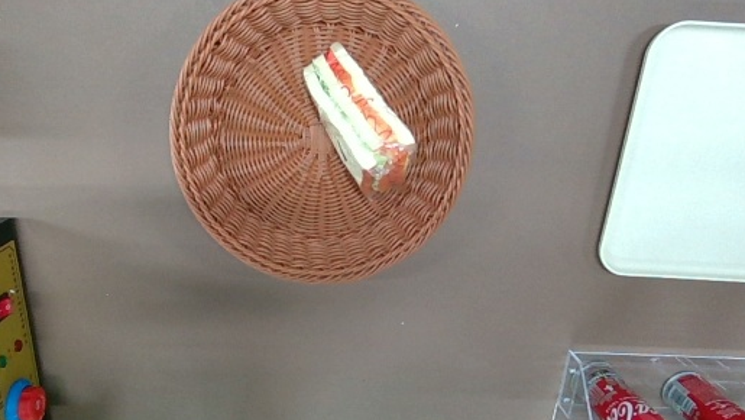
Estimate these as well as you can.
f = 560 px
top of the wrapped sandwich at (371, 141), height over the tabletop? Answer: Its top is 13.4 centimetres up.
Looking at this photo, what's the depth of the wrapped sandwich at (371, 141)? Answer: Looks like 47.5 centimetres.
